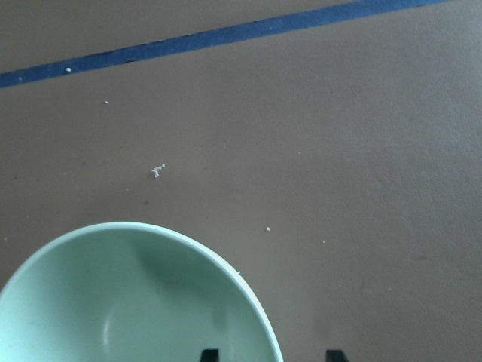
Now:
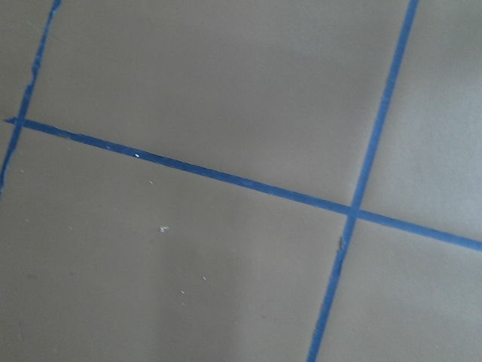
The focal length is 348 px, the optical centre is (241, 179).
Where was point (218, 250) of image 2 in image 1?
[272, 166]
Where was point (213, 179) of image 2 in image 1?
[211, 47]
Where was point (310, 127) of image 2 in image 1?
out of view
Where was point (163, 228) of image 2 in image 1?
[157, 171]
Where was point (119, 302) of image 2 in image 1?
[128, 338]
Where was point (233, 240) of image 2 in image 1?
[292, 135]
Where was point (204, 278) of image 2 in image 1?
[267, 229]
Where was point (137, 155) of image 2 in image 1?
[70, 70]
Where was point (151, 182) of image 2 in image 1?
[107, 101]
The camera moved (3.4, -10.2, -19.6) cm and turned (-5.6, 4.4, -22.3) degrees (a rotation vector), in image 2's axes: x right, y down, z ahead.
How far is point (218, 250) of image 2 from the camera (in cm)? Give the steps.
Same point in image 1: (272, 166)
Lens distortion: small
With the camera's turn undone = (272, 166) rotated by (5.6, -4.4, 22.3) degrees = (255, 140)
Shift in y = 140 - 250 = -110 px
Pixels from centre = 140 - 179 = -39 px
Depth = (focal length × move down - pixels from centre × move ahead) / shift = (348 × (-10.2) - (-39) × (-19.6)) / (-110) = (-3549.6 - 764.4) / (-110) = -4314 / (-110) = 39.2 cm
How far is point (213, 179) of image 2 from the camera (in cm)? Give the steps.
Same point in image 1: (211, 47)
Lens distortion: small
With the camera's turn undone = (211, 47) rotated by (5.6, -4.4, 22.3) degrees = (244, 0)
Shift in y = 0 - 179 = -179 px
Pixels from centre = 0 - 179 = -179 px
Depth = (focal length × move down - pixels from centre × move ahead) / shift = (348 × (-10.2) - (-179) × (-19.6)) / (-179) = (-3549.6 - 3508.4) / (-179) = -7058 / (-179) = 39.4 cm
